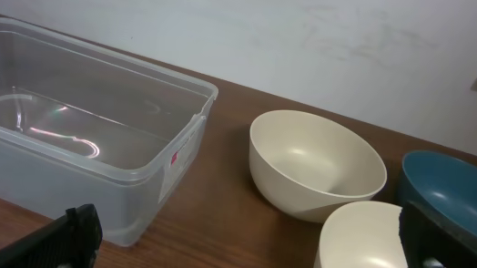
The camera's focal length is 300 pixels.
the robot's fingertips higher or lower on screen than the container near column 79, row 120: Lower.
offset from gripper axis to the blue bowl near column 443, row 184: Right 29.2 centimetres and down 20.2 centimetres.
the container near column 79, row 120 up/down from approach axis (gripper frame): Down 10.4 centimetres.
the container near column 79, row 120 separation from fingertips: 37.5 centimetres.
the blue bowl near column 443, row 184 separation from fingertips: 44.9 centimetres.
